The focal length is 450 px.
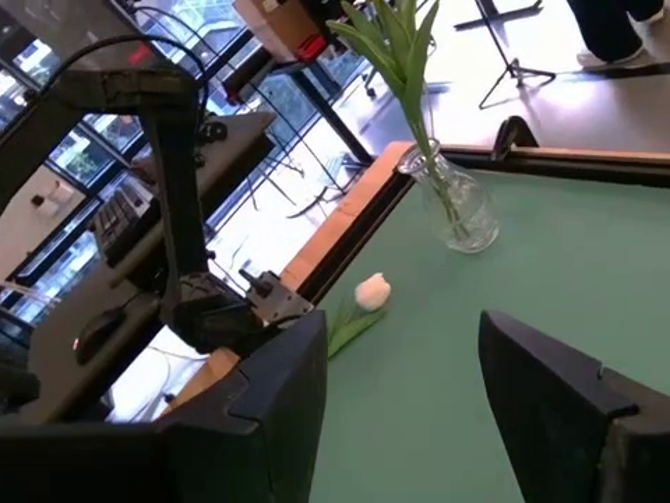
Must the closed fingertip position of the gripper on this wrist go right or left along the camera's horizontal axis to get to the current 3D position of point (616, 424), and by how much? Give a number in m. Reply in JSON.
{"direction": "right", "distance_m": 0.018}

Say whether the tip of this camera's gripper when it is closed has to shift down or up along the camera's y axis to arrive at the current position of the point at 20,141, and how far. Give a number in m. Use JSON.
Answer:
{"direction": "up", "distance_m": 0.122}

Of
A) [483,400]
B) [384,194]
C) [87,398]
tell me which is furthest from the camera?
[87,398]

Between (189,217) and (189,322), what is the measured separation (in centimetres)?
12.2

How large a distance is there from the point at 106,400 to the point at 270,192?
2.52 m

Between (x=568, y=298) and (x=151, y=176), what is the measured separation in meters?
0.94

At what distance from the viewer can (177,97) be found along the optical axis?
504mm

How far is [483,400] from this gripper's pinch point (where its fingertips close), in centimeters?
32.0

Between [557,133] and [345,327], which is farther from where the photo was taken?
[557,133]

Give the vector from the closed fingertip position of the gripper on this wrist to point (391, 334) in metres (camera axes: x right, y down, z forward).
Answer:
(0.046, 0.075, 0.402)

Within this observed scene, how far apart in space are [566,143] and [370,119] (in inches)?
64.08

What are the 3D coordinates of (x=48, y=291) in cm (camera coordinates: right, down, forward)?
(-165.7, 23.2, 275.8)

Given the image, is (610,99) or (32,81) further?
(32,81)

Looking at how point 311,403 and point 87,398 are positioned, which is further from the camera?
point 87,398

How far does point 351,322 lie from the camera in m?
0.55

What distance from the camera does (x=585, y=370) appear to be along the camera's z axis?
0.235 feet

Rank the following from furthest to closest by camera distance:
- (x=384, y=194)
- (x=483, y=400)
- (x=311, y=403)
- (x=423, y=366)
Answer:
(x=384, y=194)
(x=423, y=366)
(x=483, y=400)
(x=311, y=403)

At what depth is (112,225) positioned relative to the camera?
3.272ft

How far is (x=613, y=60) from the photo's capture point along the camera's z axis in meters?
1.88

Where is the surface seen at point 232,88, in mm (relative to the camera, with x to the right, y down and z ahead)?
(-519, -832, 2370)

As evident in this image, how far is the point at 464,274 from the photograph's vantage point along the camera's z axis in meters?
0.50

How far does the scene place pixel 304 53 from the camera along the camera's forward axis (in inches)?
83.53

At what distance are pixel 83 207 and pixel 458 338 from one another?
9.520 ft

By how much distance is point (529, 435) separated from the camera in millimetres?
79

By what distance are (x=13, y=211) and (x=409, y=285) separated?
109.78 inches

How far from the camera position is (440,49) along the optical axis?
10.514 ft

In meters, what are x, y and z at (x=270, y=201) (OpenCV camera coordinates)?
(-0.441, -0.343, 3.202)
